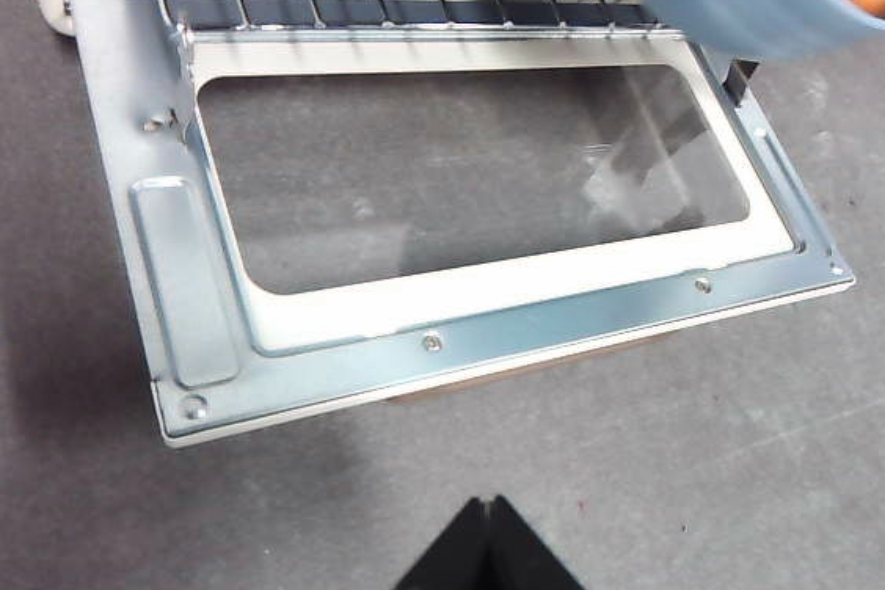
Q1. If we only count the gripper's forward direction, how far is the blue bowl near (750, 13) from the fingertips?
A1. Estimated 5.9 in.

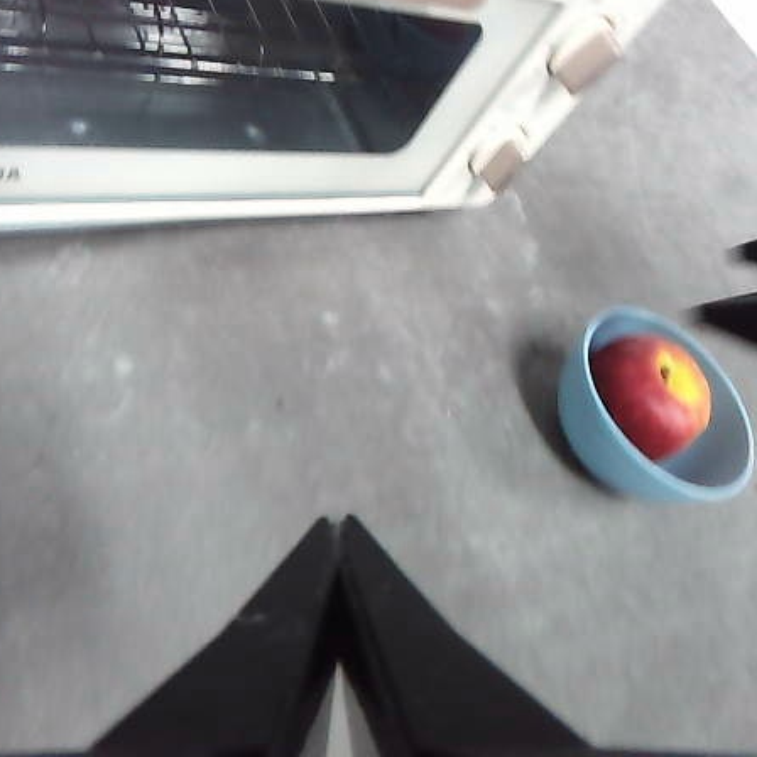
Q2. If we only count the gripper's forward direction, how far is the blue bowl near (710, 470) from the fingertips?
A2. Estimated 11.6 in.

